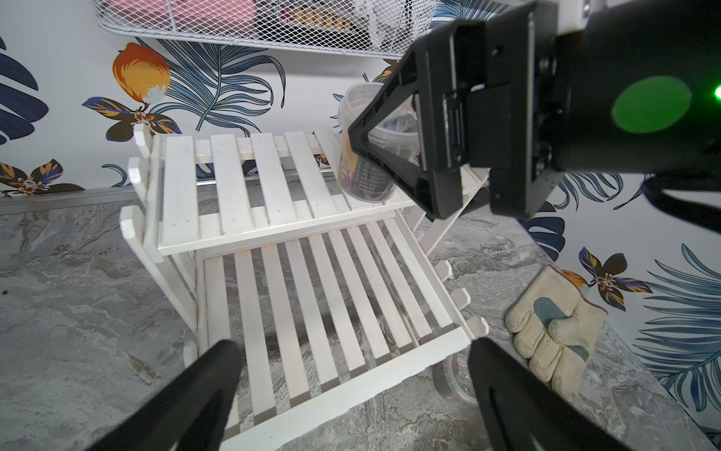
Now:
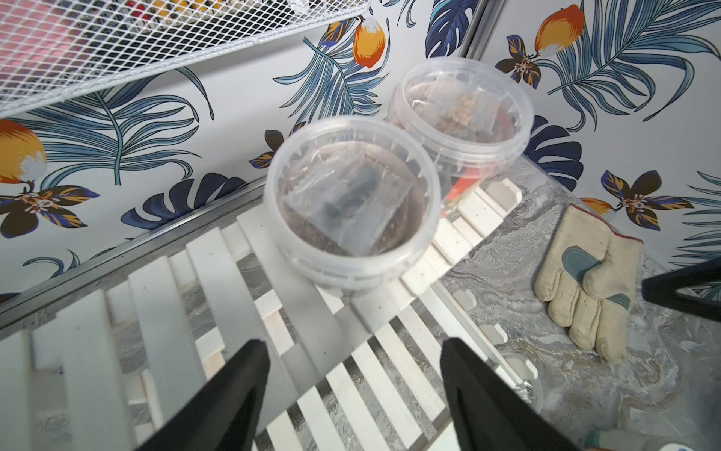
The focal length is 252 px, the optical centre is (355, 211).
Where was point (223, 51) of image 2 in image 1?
[324, 51]
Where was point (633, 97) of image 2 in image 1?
[606, 188]
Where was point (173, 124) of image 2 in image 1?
[254, 100]
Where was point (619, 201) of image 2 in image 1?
[593, 278]
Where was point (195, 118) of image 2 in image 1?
[270, 102]
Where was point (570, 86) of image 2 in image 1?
hidden
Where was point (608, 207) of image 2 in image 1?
[583, 282]
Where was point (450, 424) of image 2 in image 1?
[412, 349]
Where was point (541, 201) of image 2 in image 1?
[524, 256]
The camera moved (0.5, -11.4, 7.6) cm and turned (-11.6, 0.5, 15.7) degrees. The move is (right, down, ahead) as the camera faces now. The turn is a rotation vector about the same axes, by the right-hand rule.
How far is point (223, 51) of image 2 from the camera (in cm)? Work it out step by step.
Same point in image 1: (324, 51)
Lens distortion: small, but non-square pixels can throw off triangulation
Depth by eye ≈ 20.9 cm
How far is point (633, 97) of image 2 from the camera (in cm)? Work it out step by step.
Same point in image 1: (606, 188)
Lens distortion: small, but non-square pixels can throw off triangulation
Depth by eye ≈ 45.7 cm
